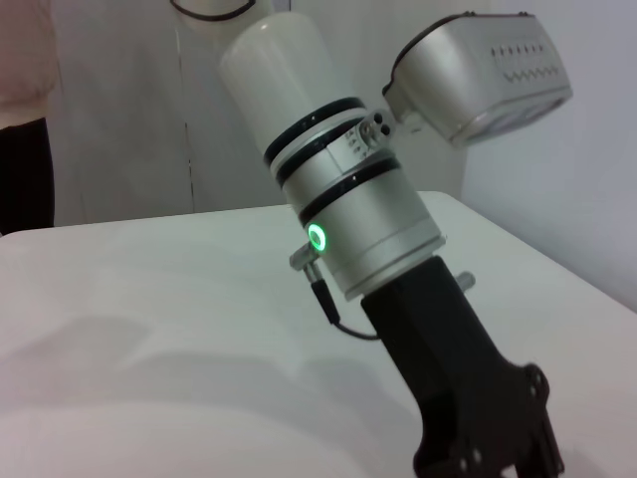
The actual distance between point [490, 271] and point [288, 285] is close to 220 mm.
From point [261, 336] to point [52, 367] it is 166 mm.
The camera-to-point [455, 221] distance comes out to 775 mm.
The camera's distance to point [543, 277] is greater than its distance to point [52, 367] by 170 mm.
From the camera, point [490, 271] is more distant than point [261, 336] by 128 mm.
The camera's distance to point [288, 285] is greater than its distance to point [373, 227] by 325 mm.
